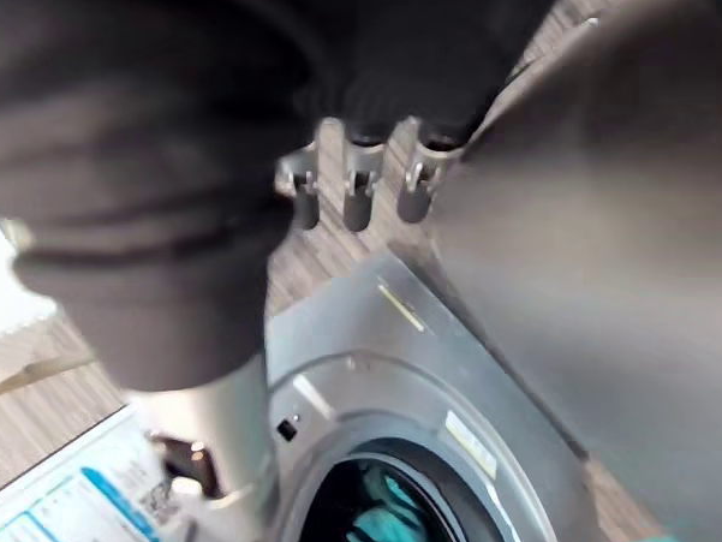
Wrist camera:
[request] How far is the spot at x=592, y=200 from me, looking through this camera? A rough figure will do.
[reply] 4 inches
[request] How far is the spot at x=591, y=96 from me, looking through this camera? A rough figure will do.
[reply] 3 inches
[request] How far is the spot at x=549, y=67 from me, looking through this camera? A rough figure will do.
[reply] 4 inches
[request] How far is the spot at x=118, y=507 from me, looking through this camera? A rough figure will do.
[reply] 9 inches
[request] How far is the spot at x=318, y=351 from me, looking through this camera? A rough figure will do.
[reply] 15 inches
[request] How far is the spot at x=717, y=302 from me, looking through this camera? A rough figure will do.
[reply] 3 inches
